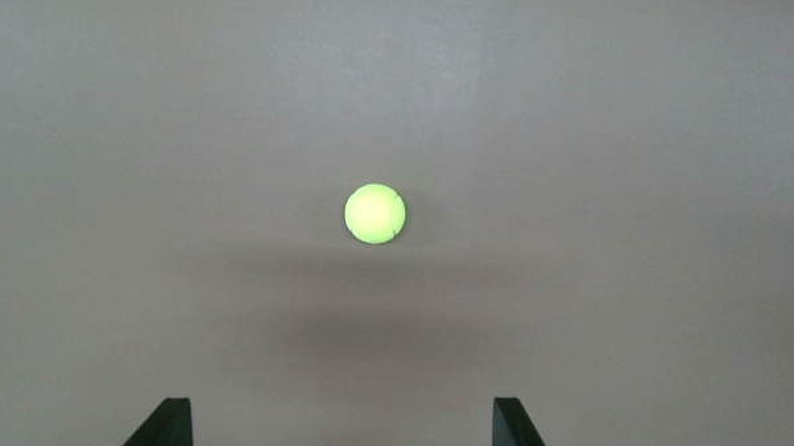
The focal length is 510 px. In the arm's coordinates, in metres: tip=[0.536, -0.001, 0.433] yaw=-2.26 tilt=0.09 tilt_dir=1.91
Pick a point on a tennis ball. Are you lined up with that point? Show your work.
Tennis ball: pixel (376, 213)
Where the gripper would land: (383, 211)
Error right in the image ≈ -0.008 m
Error up in the image ≈ -0.001 m
Image right, in the arm's axes = (cos(yaw), sin(yaw)) = (cos(-2.26), sin(-2.26)) = (-0.636, -0.772)
Image up, in the arm's axes = (-sin(yaw), cos(yaw)) = (0.772, -0.636)
Move = error right · image right + error up · image up = -0.008 · (-0.636, -0.772) + (-0.001) · (0.772, -0.636) = (0.004, 0.007) m
Target = tip + move = (0.536, -0.001) + (0.004, 0.007) = (0.540, 0.006) m
Length of the move = √(0.004² + 0.007²) = 0.008 m
Lined up (within 0.02 m)? 0.008 < 0.02, so yes
